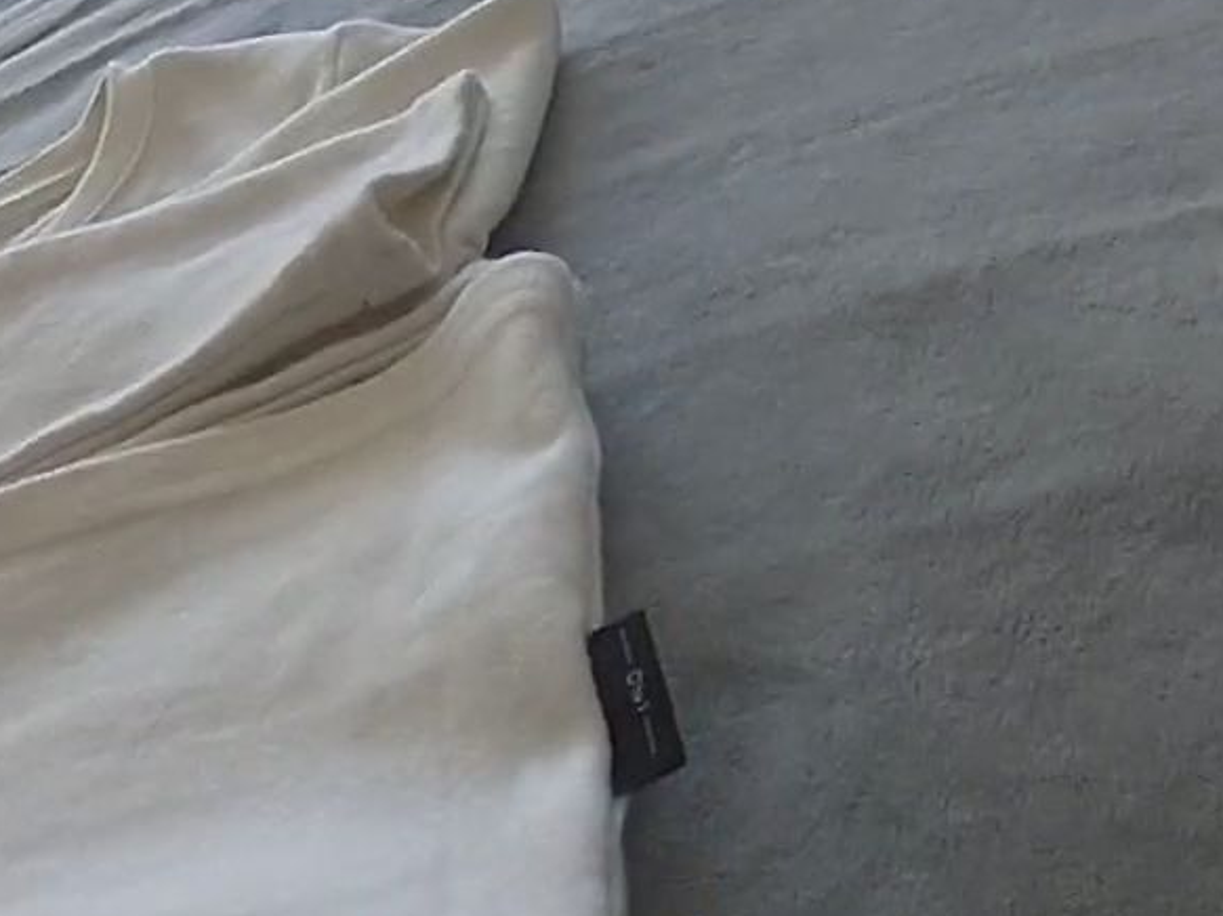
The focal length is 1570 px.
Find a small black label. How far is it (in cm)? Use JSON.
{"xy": [629, 702], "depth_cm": 19.8}
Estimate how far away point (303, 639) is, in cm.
23.3
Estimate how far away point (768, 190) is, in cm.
27.8
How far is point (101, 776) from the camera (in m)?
0.235
